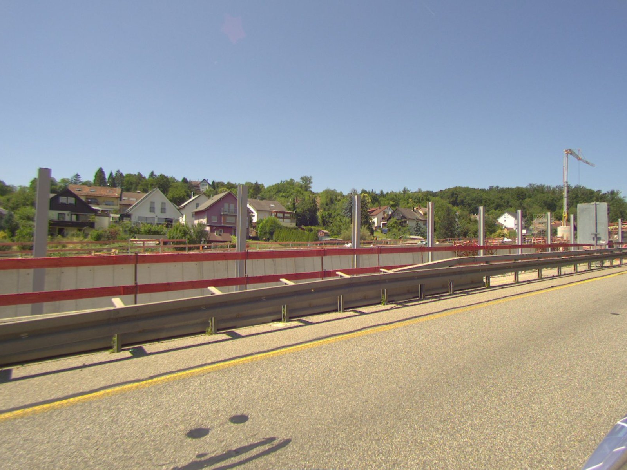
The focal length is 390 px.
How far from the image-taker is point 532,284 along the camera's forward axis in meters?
11.4

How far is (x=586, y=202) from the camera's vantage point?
19.7 m

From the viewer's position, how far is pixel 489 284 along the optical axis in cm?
1137

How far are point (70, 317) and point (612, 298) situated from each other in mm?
29687

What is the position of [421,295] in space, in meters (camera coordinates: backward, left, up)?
(-9.33, -2.59, -1.41)

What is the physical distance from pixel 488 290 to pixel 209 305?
2665cm

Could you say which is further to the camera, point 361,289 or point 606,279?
point 606,279

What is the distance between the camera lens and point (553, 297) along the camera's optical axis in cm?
925

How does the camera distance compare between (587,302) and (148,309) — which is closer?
(587,302)

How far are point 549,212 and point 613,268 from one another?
11.2 m

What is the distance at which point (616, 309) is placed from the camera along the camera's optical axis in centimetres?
764

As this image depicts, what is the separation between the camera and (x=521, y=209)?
972 inches

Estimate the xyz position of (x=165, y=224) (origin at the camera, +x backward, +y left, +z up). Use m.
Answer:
(-78.58, 29.79, 2.11)

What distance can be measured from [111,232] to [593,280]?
6589 centimetres

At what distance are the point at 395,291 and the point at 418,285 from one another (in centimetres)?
89

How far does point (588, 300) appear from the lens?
8826 mm

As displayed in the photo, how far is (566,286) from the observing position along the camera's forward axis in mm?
11150

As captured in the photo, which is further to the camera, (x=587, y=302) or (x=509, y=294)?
(x=509, y=294)

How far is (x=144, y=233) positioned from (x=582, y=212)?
62691 mm

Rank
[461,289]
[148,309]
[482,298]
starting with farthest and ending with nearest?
1. [148,309]
2. [461,289]
3. [482,298]

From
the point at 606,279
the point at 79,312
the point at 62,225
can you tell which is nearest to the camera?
the point at 606,279

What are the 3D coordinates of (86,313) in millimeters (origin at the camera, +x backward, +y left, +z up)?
(-27334, 15838, -5246)

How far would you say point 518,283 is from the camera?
12112 millimetres
